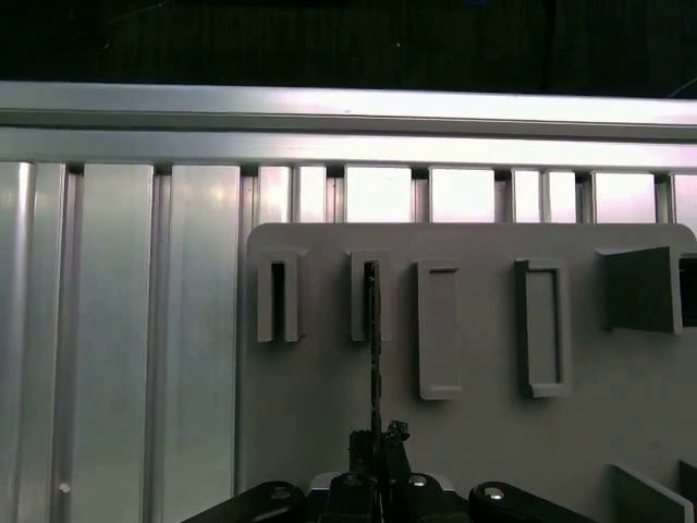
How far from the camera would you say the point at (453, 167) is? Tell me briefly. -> 203 millimetres.
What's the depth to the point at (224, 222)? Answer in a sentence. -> It's 195 millimetres away.
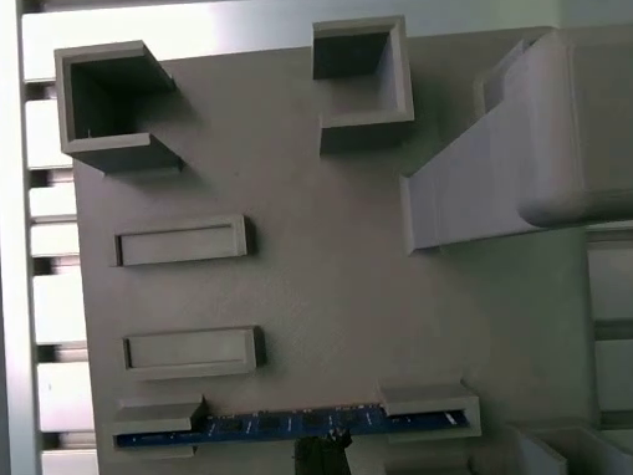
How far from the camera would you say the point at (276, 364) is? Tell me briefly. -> 208 millimetres.
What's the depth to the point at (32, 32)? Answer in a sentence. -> It's 222 millimetres away.
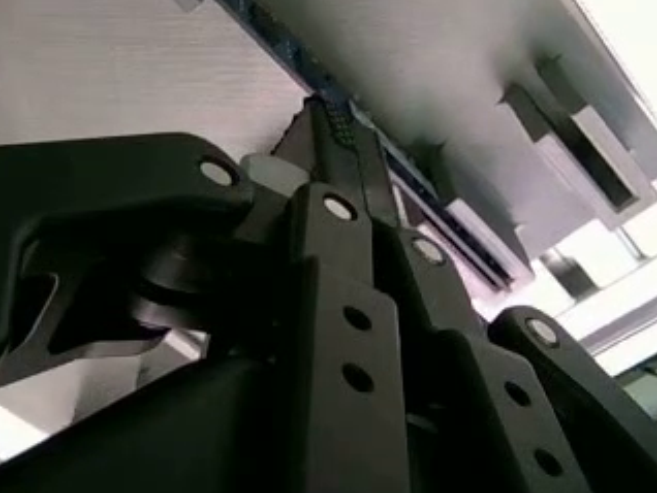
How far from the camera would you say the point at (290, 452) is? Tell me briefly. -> 73 millimetres.
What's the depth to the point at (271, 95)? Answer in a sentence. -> It's 204 millimetres away.
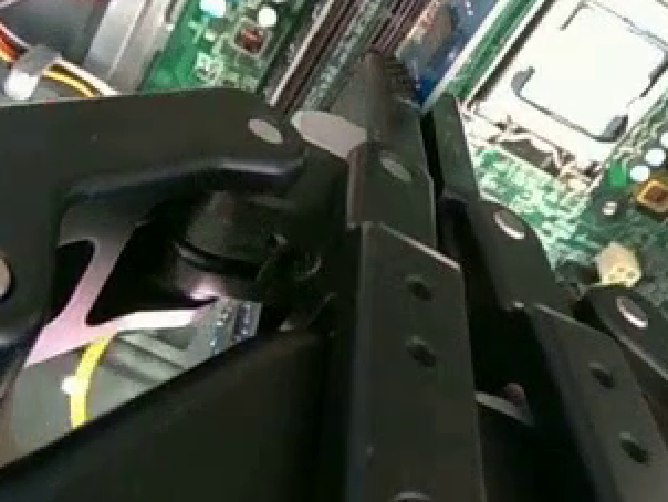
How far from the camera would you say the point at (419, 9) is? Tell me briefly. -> 256 millimetres.
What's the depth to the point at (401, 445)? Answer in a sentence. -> It's 74 millimetres away.
